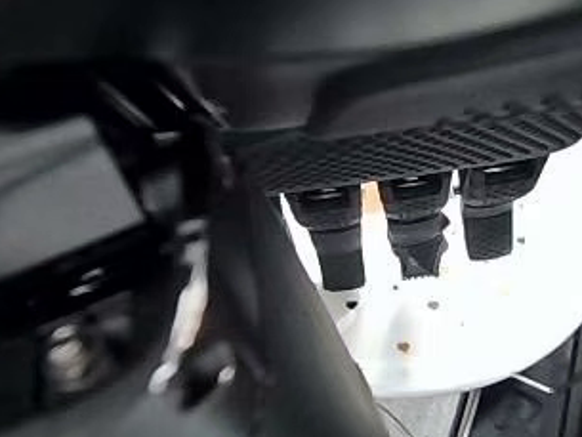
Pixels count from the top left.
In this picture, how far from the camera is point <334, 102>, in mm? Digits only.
63
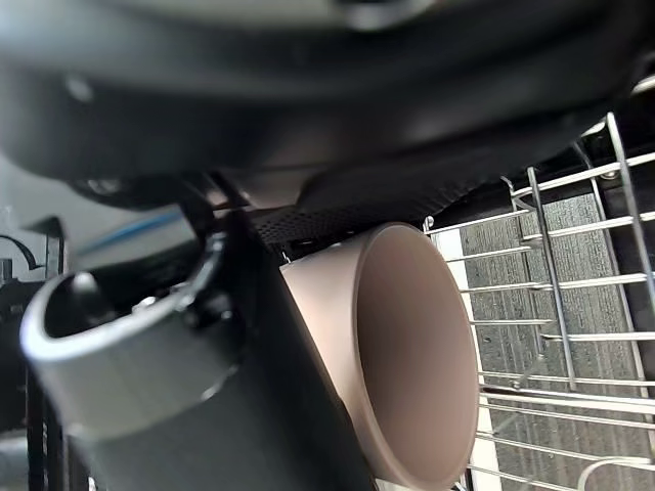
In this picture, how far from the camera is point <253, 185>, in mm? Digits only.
61
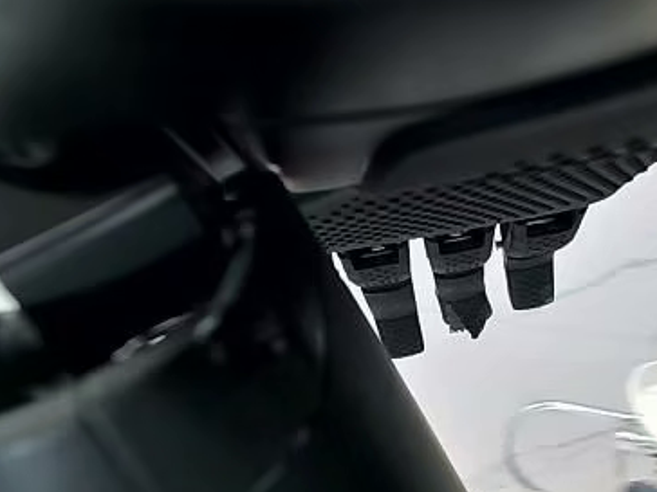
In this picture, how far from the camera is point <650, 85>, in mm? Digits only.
63
